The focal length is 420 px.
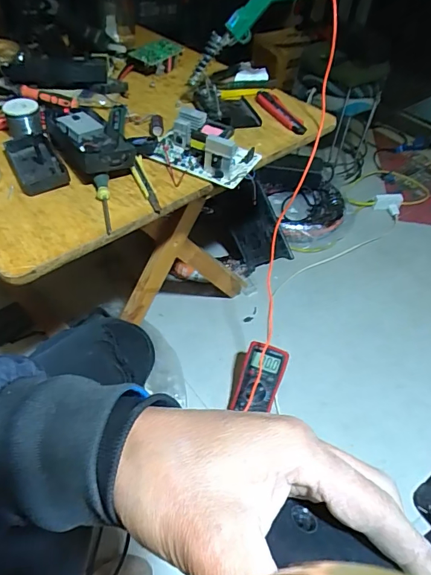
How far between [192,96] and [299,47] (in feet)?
3.060

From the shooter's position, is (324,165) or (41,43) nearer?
(41,43)

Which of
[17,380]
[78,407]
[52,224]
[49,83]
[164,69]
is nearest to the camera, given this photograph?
[78,407]

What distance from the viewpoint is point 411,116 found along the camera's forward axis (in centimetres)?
175.1

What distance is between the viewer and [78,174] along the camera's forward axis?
59.7 centimetres

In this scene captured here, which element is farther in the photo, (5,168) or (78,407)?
(5,168)

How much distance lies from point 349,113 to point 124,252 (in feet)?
2.898

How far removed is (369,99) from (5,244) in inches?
50.47

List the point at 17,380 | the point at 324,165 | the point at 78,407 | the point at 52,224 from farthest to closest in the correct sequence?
the point at 324,165 > the point at 52,224 > the point at 17,380 > the point at 78,407

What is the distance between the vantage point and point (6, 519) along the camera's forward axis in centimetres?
22.2

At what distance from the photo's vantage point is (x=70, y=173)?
608 millimetres

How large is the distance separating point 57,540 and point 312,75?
1417 mm

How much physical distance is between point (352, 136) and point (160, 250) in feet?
4.042

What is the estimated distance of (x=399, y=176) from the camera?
1632 mm

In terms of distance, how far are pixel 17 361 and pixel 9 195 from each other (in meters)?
0.410

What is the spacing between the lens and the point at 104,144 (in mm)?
622

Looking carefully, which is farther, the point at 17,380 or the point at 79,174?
the point at 79,174

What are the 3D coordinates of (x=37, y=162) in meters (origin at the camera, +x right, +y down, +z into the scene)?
(-0.260, -0.183, 0.611)

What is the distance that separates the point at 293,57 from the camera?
60.14 inches

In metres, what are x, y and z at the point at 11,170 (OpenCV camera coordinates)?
(-0.298, -0.172, 0.611)

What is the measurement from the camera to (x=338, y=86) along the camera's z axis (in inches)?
50.93

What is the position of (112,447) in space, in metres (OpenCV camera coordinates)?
(-0.046, 0.070, 0.186)

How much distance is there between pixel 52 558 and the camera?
39.3cm
